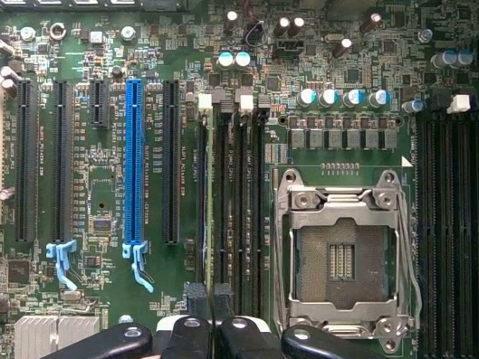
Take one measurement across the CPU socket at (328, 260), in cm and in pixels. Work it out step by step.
Real span ≈ 7.8 cm
Opposite edges: (272, 260), (412, 261)
Span in pixels = √((412 − 272)² + (261 − 260)²) = 140 px
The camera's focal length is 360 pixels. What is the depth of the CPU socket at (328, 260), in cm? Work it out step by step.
Depth = focal length × real span / span in pixels = 360 × 7.8 / 140 = 20.1 cm
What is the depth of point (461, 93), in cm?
20.0
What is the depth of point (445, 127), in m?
0.20
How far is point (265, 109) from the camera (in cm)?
18.5
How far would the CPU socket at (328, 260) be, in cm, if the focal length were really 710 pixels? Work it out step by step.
Depth = focal length × real span / span in pixels = 710 × 7.8 / 140 = 39.6 cm
